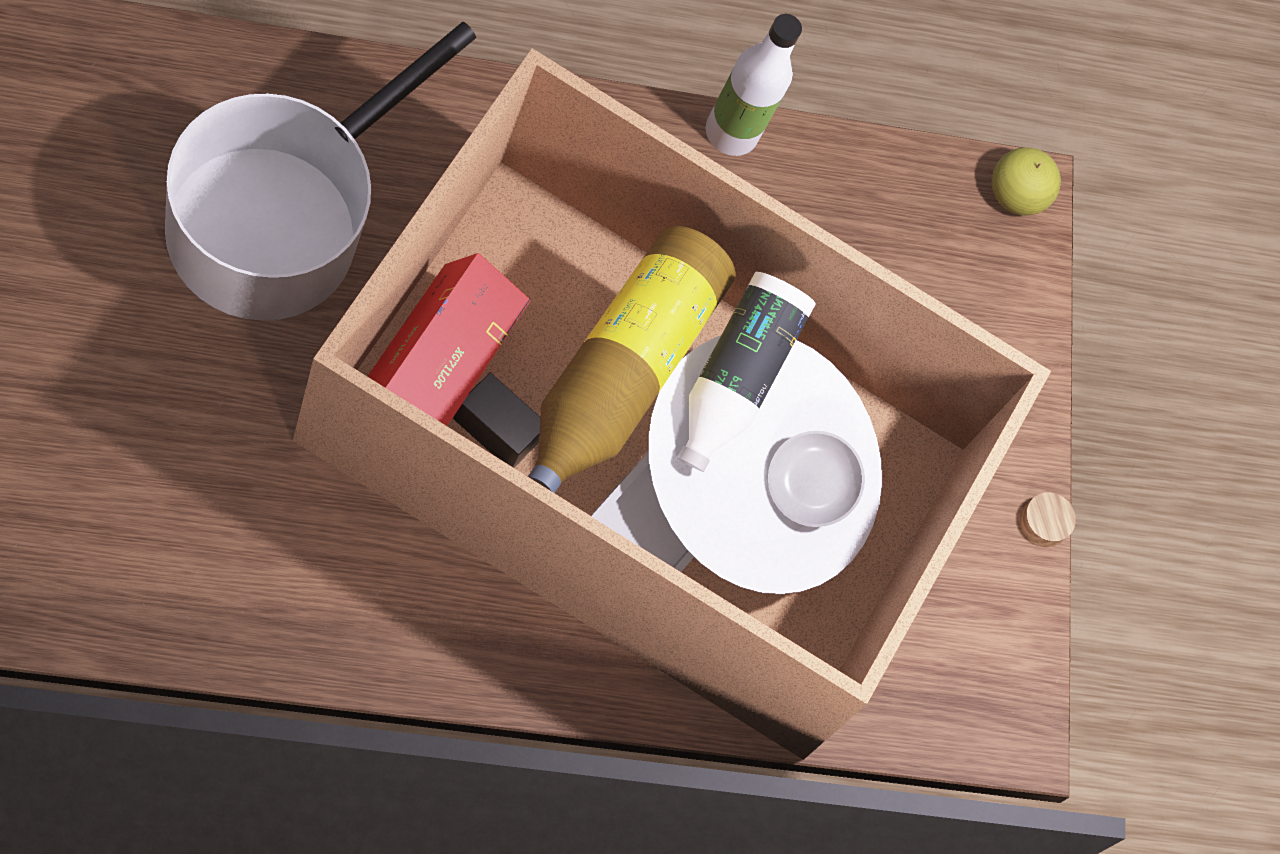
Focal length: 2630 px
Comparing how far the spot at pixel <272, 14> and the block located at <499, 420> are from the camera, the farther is the spot at pixel <272, 14>.
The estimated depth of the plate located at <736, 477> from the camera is 8.6 feet.
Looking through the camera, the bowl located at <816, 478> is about 8.6 feet away.
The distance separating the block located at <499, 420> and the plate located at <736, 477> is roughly 0.8 feet.
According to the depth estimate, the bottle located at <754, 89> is 8.9 feet from the camera.
